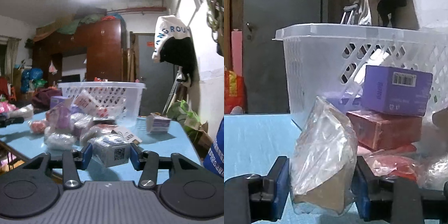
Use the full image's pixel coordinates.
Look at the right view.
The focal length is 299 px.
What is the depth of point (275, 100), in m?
2.836
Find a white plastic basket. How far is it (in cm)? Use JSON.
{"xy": [320, 52], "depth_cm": 31.1}
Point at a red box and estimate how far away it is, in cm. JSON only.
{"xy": [386, 130], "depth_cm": 23.2}
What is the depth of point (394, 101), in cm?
24.0
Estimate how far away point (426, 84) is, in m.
0.252
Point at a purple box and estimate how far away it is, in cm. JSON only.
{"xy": [396, 90], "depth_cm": 24.0}
